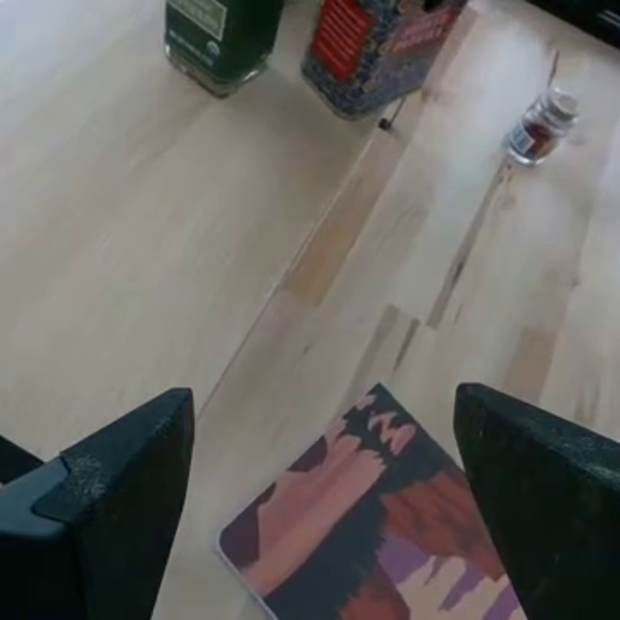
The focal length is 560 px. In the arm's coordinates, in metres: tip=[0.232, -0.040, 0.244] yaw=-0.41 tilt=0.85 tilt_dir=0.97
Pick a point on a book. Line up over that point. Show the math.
Book: at (357, 543)
Going straight down, the gripper lands at: (194, 540)
Gap right in the picture ≈ 0.098 m
Gap up in the picture ≈ 0.000 m
Picture right, in the arm's axes = (cos(yaw), sin(yaw)) = (cos(-0.41), sin(-0.41)) = (0.917, -0.399)
Picture up, in the arm's axes = (-sin(yaw), cos(yaw)) = (0.399, 0.917)
Move = gap right × picture right + gap up × picture up = 0.098 × (0.917, -0.399) + 0.000 × (0.399, 0.917) = (0.090, -0.039) m
Goal = tip + move = (0.232, -0.040) + (0.090, -0.039) = (0.322, -0.079) m
Distance to move = √(0.090² + (-0.039)²) = 0.098 m
Already lined up (within 0.02 m)? 0.098 ≥ 0.02, so no
